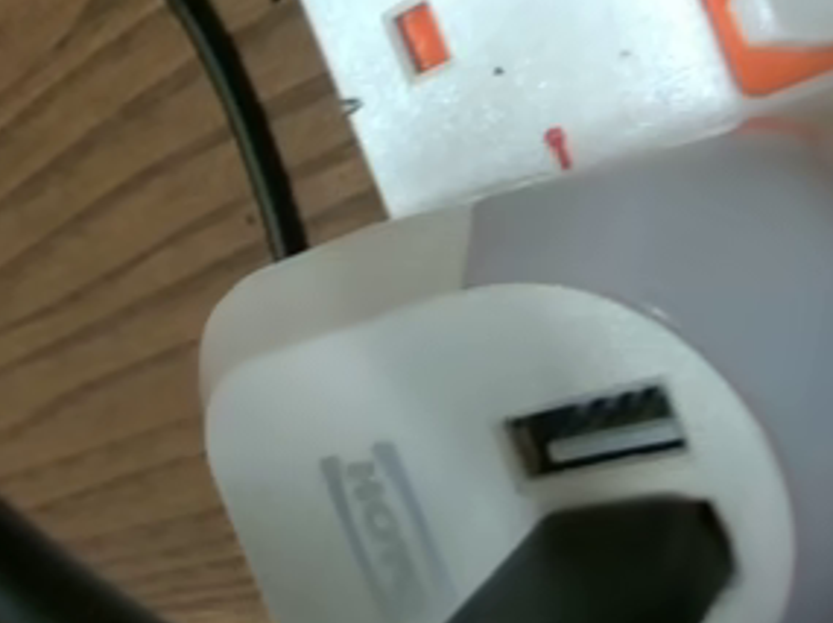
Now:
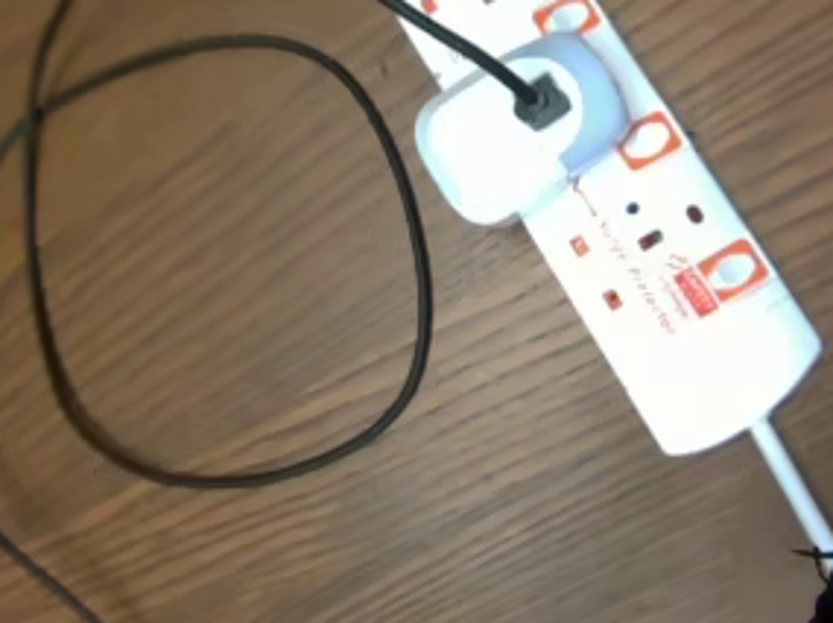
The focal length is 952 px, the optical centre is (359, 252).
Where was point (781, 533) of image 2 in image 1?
out of view
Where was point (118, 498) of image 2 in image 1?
out of view
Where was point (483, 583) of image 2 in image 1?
out of view
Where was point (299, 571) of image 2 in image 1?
out of view
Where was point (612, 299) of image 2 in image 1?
out of view
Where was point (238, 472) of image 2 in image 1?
out of view
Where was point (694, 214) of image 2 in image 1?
out of view
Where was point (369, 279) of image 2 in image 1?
hidden
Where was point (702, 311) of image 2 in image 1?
out of view
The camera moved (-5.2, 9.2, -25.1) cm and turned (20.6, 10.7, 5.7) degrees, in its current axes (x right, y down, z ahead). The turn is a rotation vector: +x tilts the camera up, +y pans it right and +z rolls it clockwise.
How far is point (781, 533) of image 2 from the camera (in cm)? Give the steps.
Match in image 1: out of view, so can't triangulate
Depth by eye ≈ 34.0 cm
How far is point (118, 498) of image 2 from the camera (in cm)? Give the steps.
Match in image 1: out of view, so can't triangulate
Depth by eye ≈ 42.5 cm
